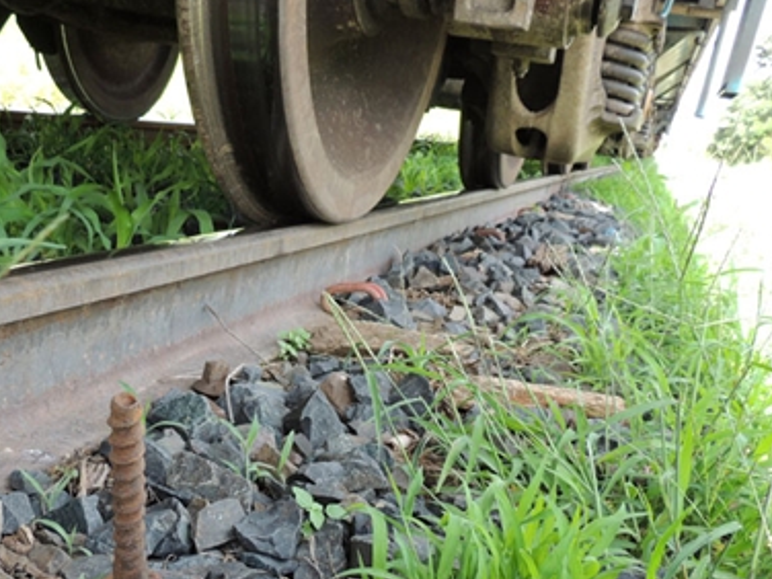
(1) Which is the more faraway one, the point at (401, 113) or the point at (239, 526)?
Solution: the point at (401, 113)
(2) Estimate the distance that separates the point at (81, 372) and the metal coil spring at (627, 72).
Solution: approx. 1.75 meters
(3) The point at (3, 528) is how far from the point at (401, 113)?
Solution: approx. 1.80 meters
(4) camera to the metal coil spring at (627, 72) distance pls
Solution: approx. 3.12 meters
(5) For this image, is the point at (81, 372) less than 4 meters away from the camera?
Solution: yes
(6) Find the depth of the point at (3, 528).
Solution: approx. 1.78 meters
